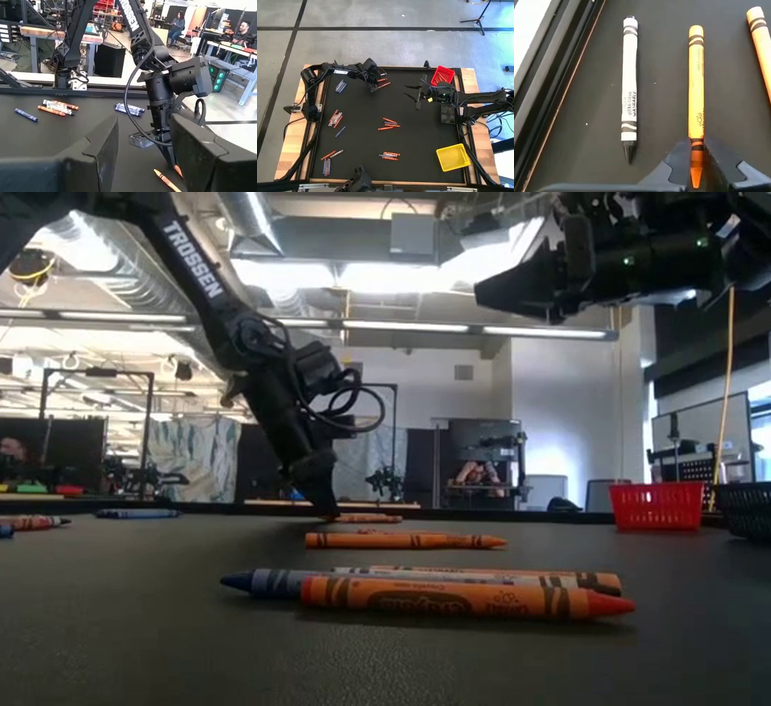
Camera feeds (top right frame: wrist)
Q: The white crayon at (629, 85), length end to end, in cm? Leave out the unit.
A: 9.0
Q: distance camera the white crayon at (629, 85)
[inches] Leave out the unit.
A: 4.5
